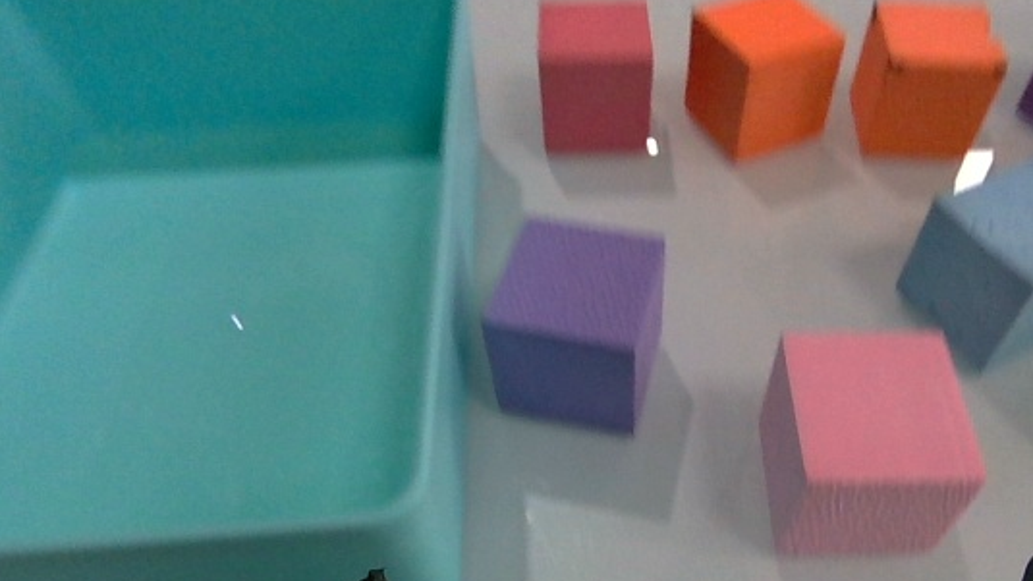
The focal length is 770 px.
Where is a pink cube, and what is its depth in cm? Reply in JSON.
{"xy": [871, 450], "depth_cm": 25.0}
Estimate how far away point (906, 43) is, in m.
0.393
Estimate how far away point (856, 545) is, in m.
0.284
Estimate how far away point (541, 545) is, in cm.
30.0
